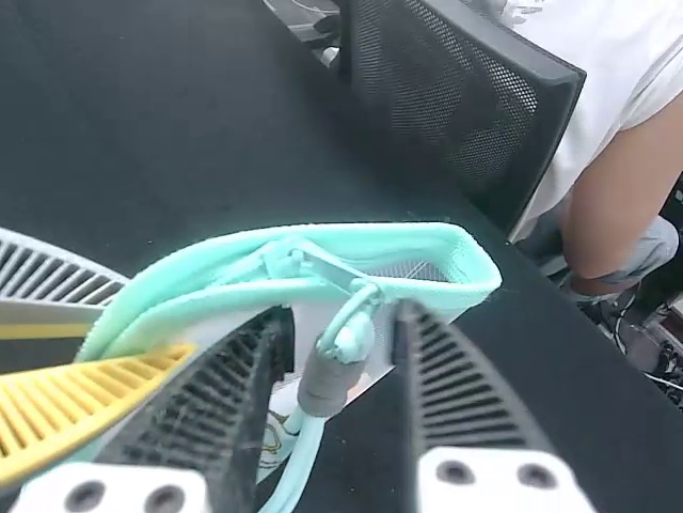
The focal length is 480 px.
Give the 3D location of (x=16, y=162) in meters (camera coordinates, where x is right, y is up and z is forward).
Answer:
(-0.253, 0.071, 0.365)

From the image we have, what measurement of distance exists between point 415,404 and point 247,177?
36.0 centimetres

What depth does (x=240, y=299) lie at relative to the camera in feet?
0.416

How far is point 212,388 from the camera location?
0.318 ft

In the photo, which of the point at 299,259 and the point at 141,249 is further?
the point at 141,249

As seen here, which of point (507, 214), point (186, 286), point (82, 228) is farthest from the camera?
point (507, 214)

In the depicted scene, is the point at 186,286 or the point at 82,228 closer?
the point at 186,286

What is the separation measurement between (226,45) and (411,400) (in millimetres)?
519

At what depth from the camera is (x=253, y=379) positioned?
3.94 inches

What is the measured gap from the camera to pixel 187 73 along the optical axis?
0.478 metres

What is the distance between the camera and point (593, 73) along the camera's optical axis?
415 millimetres

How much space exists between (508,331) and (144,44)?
17.50 inches

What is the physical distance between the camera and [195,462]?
81 millimetres

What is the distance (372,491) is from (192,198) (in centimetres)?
25.9

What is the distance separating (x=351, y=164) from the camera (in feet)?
1.538

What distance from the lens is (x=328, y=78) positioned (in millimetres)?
535

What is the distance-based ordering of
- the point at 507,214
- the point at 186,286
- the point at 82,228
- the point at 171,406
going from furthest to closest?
the point at 507,214
the point at 82,228
the point at 186,286
the point at 171,406

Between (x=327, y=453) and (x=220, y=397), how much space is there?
23.5 centimetres

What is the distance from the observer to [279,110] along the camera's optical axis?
1.584 feet

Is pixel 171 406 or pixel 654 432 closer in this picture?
pixel 171 406

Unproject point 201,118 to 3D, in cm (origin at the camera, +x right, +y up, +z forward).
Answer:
(-13.8, 12.8, 44.7)

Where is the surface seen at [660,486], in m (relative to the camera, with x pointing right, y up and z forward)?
(0.236, -0.175, 0.365)

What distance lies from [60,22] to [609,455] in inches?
24.42
